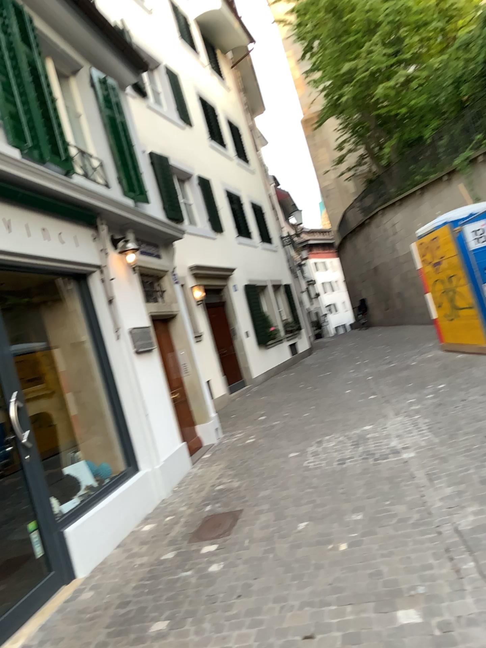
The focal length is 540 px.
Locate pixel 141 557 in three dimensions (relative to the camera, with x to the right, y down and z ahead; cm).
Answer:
(-75, 173, 397)

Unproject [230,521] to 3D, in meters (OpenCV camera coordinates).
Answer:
(-0.11, 1.56, 4.21)

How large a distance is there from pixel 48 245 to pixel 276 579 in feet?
10.4

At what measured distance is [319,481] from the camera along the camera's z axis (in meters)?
4.60

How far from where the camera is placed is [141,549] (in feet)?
13.5

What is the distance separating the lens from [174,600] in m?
3.18

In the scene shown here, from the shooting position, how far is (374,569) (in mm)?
2920

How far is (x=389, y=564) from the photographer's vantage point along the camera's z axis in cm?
293

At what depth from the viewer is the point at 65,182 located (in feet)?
15.4

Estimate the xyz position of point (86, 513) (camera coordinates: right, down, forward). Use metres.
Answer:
(-1.25, 1.51, 4.26)

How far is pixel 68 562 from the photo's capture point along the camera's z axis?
3842mm

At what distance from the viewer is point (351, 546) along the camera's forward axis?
3.25 m

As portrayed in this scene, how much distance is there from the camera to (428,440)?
4922mm

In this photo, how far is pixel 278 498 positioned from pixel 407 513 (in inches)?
48.3
